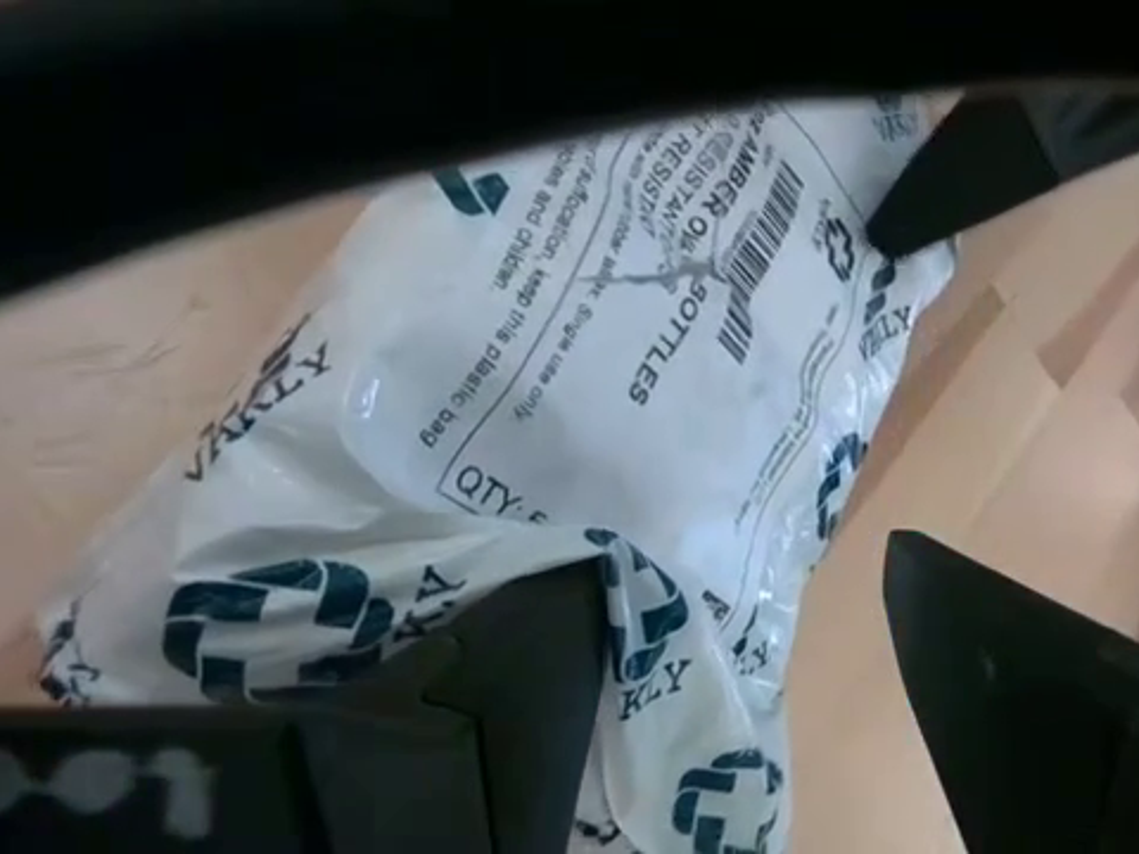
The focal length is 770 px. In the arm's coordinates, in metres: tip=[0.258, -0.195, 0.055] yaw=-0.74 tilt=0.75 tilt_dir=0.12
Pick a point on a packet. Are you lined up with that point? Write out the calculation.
Packet: at (679, 641)
Where the gripper would land if it went straight down: (701, 570)
Error right in the picture ≈ -0.007 m
Error up in the picture ≈ -0.010 m
Picture right, in the arm's axes = (cos(yaw), sin(yaw)) = (cos(-0.74), sin(-0.74)) = (0.738, -0.674)
Picture up, in the arm's axes = (-sin(yaw), cos(yaw)) = (0.674, 0.738)
Move = error right · picture right + error up · picture up = -0.007 · (0.738, -0.674) + (-0.010) · (0.674, 0.738) = (-0.012, -0.003) m
Goal = tip + move = (0.258, -0.195) + (-0.012, -0.003) = (0.246, -0.198) m
Distance to move = √((-0.012)² + (-0.003)²) = 0.012 m
Lined up (within 0.02 m)? 0.012 < 0.02, so yes
